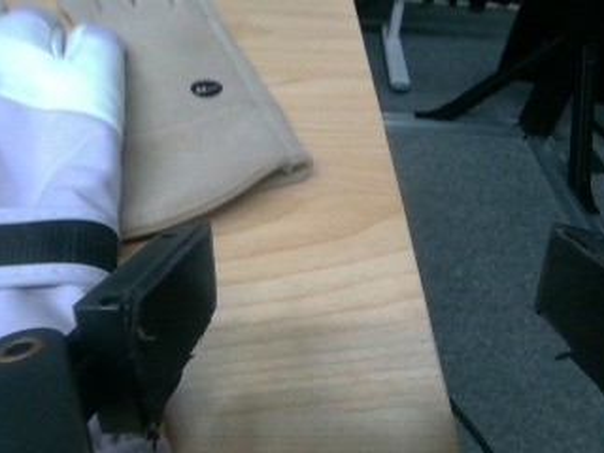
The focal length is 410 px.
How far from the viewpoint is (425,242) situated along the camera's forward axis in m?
0.98

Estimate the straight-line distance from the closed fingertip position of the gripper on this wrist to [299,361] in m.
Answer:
0.04

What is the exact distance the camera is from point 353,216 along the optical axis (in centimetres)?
16.5

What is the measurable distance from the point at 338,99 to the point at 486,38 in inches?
76.23

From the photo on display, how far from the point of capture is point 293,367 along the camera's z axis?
0.12 metres

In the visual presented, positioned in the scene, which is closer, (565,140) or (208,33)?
(208,33)

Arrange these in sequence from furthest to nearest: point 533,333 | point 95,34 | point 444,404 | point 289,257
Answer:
point 533,333
point 95,34
point 289,257
point 444,404

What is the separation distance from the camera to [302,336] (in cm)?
12.7

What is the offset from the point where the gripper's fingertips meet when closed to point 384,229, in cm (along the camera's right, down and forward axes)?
(1.5, -0.5, 4.9)

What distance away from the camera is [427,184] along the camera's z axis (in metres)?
1.12

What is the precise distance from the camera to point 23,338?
64 mm

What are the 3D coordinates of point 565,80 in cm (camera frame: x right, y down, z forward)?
(78.1, -43.5, 115.0)

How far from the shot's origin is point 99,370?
0.217 ft

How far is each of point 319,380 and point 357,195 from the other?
0.267ft

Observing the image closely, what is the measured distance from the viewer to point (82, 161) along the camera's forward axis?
14.2 centimetres

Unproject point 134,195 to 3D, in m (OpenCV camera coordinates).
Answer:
(-0.063, -0.012, 0.160)

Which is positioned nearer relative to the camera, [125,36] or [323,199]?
[323,199]

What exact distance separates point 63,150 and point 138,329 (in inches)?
4.10

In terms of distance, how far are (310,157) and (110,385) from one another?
13.1 centimetres

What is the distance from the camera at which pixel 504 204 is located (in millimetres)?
1079

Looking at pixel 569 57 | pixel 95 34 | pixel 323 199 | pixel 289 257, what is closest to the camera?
pixel 289 257

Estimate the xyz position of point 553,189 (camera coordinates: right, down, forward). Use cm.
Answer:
(73.0, -10.6, 112.8)

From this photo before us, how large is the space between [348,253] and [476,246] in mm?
925

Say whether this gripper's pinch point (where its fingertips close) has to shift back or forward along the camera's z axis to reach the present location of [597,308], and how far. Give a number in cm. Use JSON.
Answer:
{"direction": "back", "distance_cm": 4.0}

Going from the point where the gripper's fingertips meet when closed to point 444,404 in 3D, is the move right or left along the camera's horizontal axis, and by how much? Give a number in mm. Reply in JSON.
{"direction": "right", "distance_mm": 23}

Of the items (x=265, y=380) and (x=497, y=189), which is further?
(x=497, y=189)

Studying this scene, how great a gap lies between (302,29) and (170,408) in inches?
10.01
